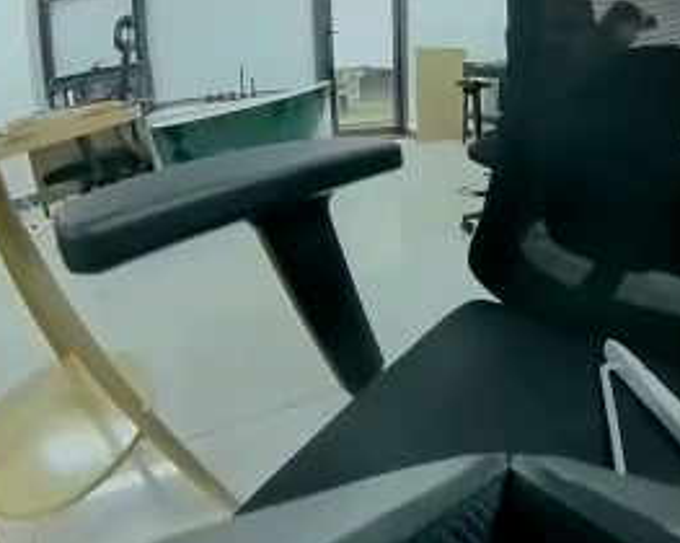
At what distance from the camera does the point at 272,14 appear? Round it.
Around 201 inches.
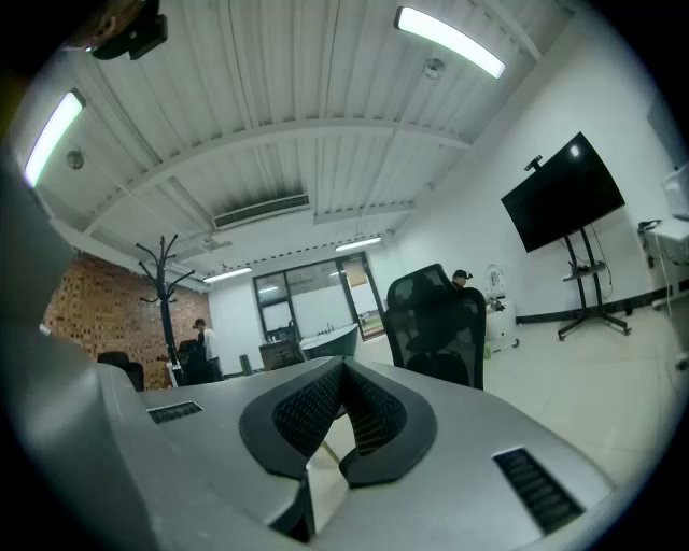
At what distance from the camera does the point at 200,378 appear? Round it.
Around 109 inches.
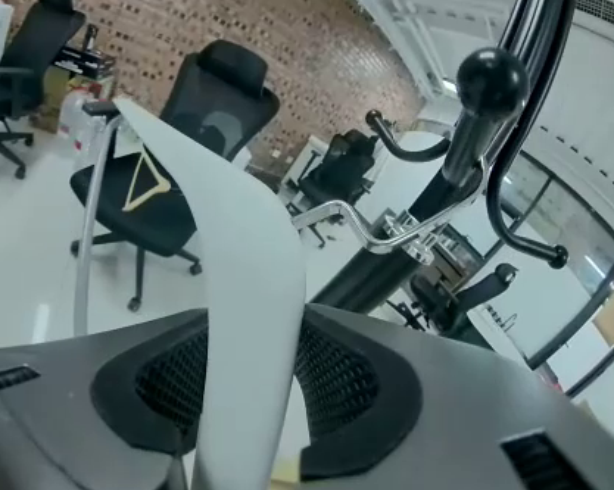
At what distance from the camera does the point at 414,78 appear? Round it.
Around 169 inches.
